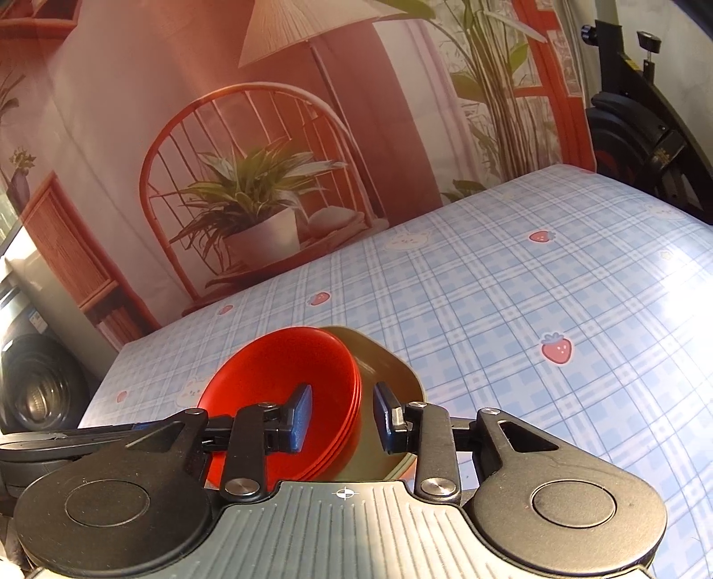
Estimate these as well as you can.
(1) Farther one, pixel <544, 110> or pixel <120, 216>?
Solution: pixel <120, 216>
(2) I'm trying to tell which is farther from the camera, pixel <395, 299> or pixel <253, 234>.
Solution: pixel <253, 234>
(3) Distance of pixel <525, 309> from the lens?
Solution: around 0.250 metres
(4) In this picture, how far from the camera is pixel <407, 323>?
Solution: around 0.304 metres
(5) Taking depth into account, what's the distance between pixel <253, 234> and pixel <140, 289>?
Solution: around 0.291 metres
